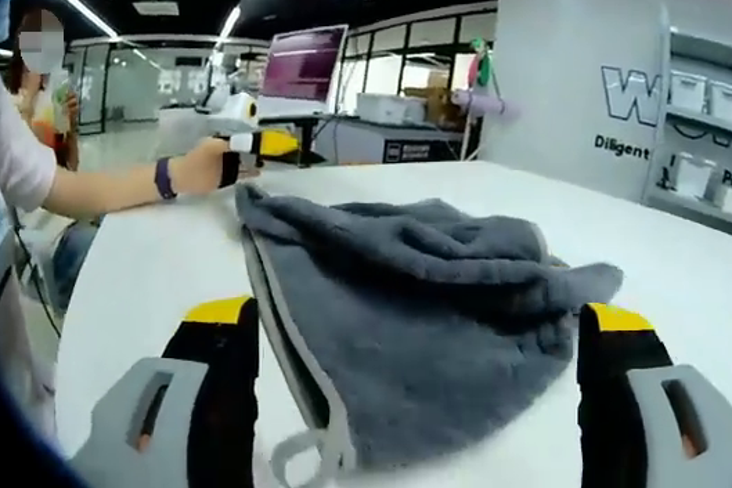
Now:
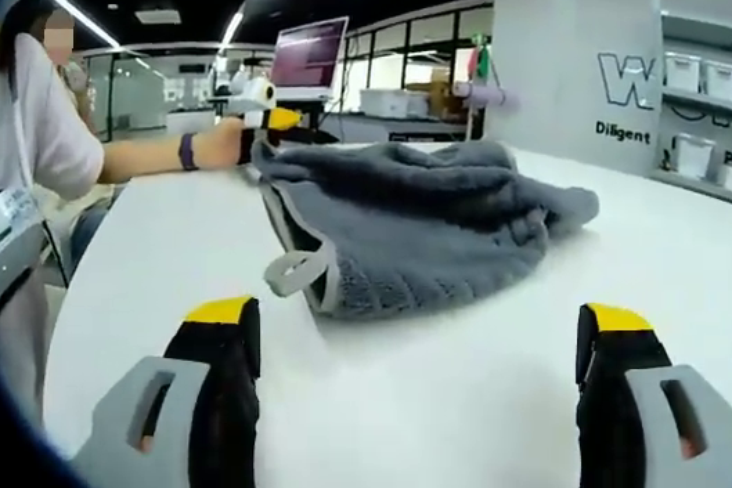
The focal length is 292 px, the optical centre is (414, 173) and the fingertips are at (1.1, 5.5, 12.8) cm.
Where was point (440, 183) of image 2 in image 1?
[459, 277]
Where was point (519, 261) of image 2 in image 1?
[545, 376]
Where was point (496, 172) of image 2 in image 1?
[525, 267]
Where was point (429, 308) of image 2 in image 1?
[443, 448]
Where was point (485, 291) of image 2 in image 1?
[506, 417]
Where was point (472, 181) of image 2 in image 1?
[496, 277]
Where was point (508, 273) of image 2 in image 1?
[532, 393]
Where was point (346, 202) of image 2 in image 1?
[342, 286]
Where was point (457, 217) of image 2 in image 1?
[474, 310]
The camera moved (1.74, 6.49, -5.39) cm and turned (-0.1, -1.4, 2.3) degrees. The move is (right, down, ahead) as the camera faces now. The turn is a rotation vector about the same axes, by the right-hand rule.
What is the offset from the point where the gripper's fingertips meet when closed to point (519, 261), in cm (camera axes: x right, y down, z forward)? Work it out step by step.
In image 1: (545, 376)
Lens distortion: too large to triangulate
Depth by eye ≈ 18.9 cm
Right of the camera ≈ 7.4 cm
Down from the camera ≈ 6.2 cm
From the fingertips = (right, down, depth) - fingertips = (7.4, 6.2, 18.9) - (1.1, 5.5, 12.8) = (6.3, 0.7, 6.1) cm
Between the fingers? no
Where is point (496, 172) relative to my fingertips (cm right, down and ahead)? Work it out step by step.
In image 1: (525, 267)
Lens distortion: too large to triangulate
Depth by eye ≈ 24.0 cm
Right of the camera ≈ 6.9 cm
Down from the camera ≈ -0.1 cm
From the fingertips = (right, down, depth) - fingertips = (6.9, -0.1, 24.0) - (1.1, 5.5, 12.8) = (5.8, -5.6, 11.2) cm
Between the fingers? no
